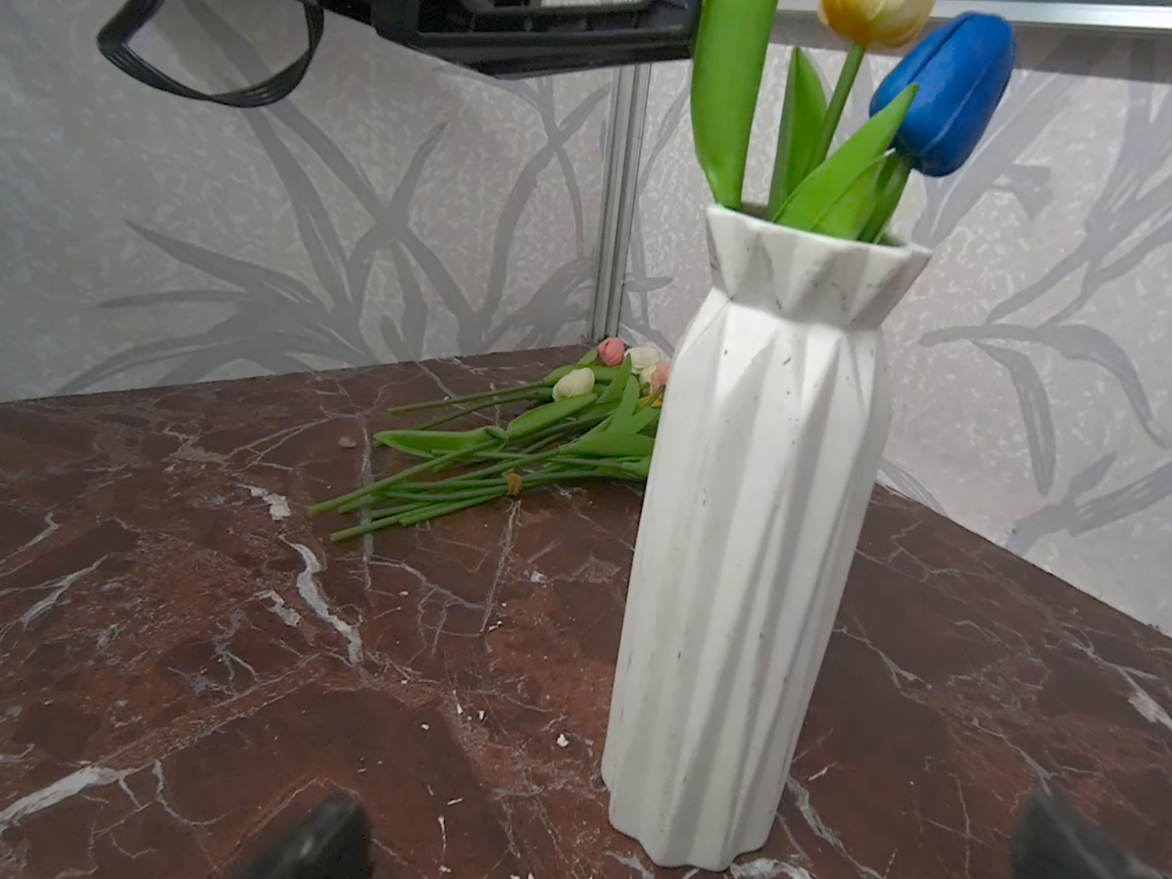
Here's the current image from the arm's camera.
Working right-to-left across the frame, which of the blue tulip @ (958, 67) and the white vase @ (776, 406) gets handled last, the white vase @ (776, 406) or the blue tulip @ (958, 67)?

The white vase.

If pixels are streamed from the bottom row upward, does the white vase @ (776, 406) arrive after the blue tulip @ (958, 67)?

No.

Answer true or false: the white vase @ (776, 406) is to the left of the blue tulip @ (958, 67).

True.

